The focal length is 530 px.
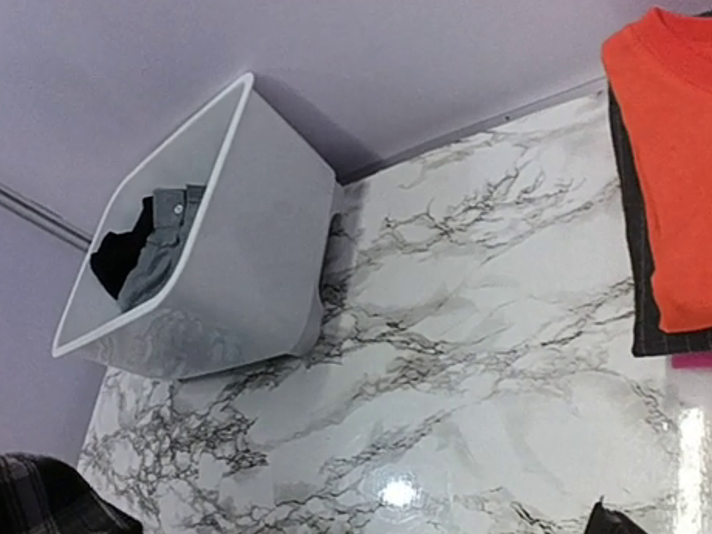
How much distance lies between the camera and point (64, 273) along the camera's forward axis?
932 millimetres

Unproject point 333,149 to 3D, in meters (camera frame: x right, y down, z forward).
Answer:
(-0.025, -0.136, 0.609)

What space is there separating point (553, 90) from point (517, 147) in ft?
0.227

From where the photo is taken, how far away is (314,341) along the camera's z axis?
1.680ft

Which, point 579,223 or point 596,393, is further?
point 579,223

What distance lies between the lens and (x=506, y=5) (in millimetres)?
396

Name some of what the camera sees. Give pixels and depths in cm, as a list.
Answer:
- tub [265, 240]: 47.2 cm

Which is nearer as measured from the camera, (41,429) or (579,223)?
(579,223)

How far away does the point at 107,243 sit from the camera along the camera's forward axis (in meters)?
0.672

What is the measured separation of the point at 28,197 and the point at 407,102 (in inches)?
29.64

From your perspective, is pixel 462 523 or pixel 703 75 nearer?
pixel 703 75

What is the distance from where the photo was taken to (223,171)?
0.439 m

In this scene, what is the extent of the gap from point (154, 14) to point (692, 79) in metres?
0.472

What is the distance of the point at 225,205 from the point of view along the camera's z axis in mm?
434

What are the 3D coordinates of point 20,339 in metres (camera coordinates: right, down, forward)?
(-0.611, 0.126, 0.836)

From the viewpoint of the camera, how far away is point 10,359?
0.811 m

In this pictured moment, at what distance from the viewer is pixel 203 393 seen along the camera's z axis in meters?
0.613

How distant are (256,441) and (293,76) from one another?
369 millimetres
